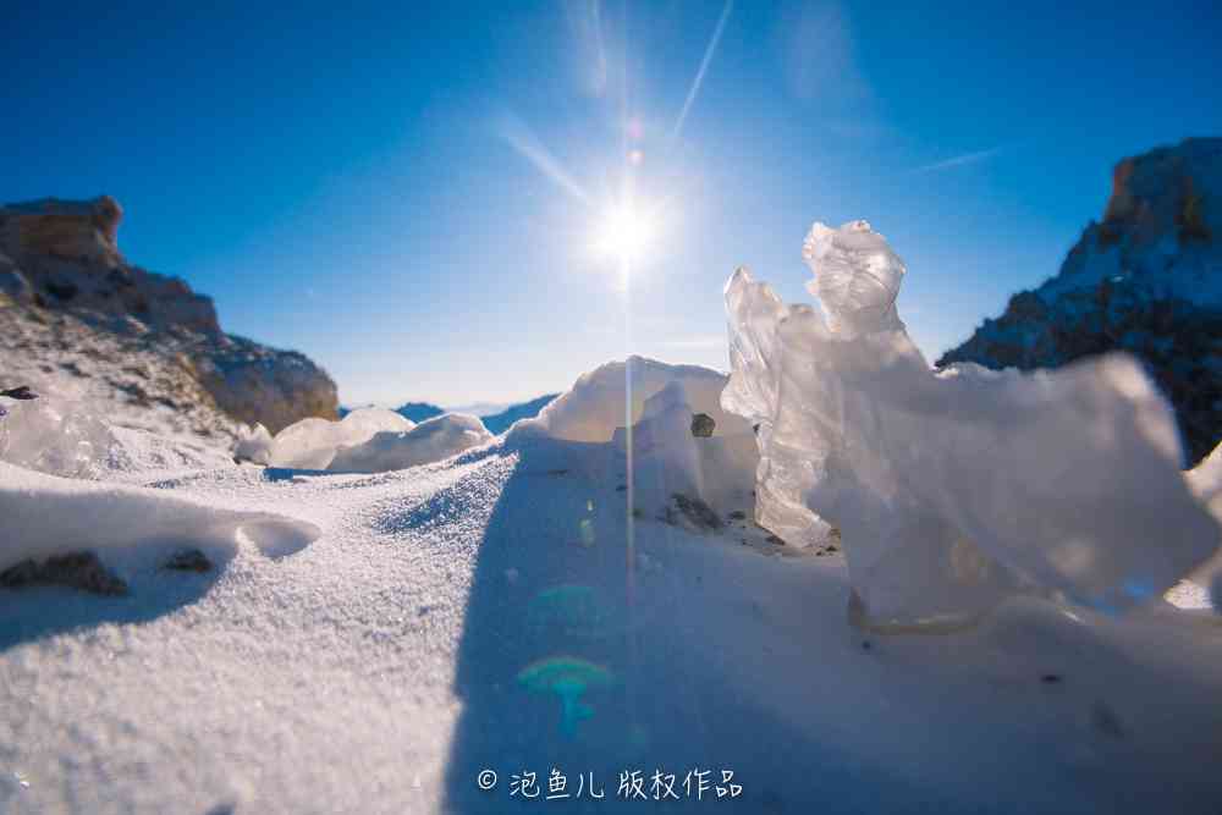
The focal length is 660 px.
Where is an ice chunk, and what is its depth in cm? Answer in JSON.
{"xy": [623, 394], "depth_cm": 73.5}
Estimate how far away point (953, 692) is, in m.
0.403
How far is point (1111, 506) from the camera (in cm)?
36.4
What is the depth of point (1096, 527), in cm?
36.7
